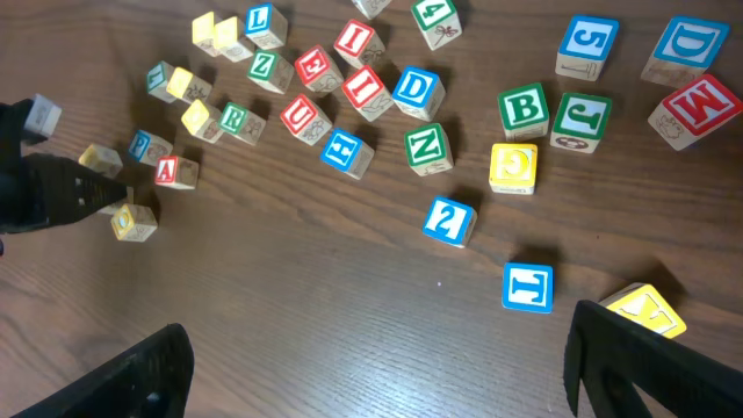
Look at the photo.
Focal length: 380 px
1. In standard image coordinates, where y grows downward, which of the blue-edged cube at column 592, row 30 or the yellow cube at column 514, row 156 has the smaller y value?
The blue-edged cube.
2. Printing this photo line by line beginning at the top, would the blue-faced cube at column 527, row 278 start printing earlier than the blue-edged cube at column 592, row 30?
No.
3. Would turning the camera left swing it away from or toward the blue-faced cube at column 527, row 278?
Away from.
